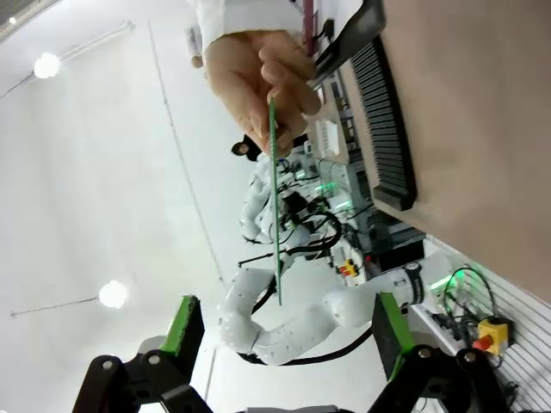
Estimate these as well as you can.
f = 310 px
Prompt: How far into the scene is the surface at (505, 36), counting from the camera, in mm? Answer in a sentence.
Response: From the viewpoint of this photo, the surface at (505, 36) is 260 mm away.

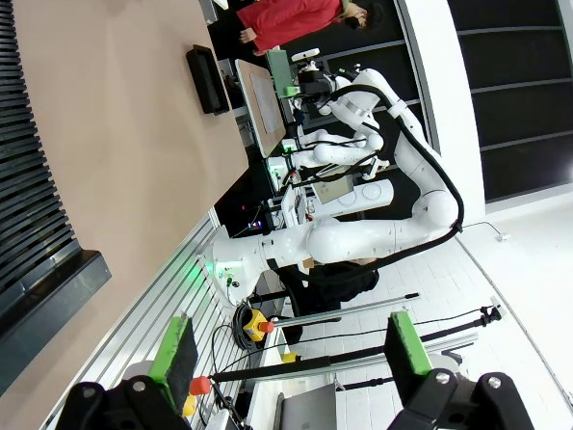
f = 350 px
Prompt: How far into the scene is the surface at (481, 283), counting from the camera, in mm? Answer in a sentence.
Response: From the viewpoint of this photo, the surface at (481, 283) is 3547 mm away.

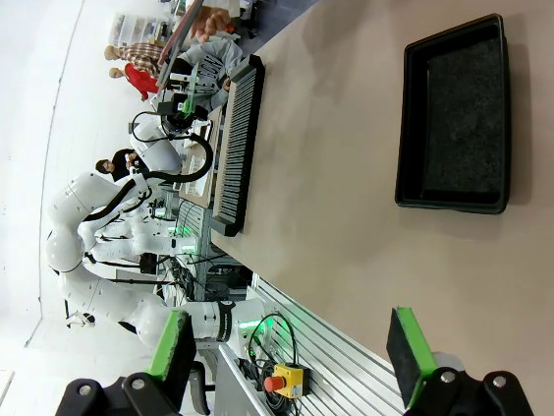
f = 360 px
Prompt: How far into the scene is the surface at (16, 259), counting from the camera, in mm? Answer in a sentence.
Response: From the viewpoint of this photo, the surface at (16, 259) is 4340 mm away.

